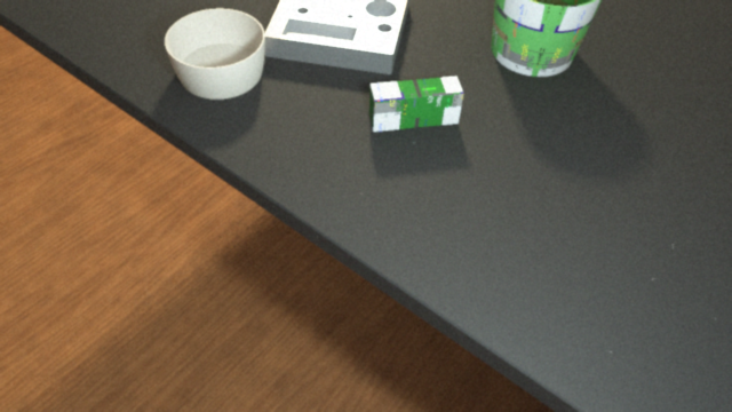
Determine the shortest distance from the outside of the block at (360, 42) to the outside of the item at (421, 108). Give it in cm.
7
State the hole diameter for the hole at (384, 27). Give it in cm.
2
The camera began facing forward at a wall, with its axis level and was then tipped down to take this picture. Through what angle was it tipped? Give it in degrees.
50
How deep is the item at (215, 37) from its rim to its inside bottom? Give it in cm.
5
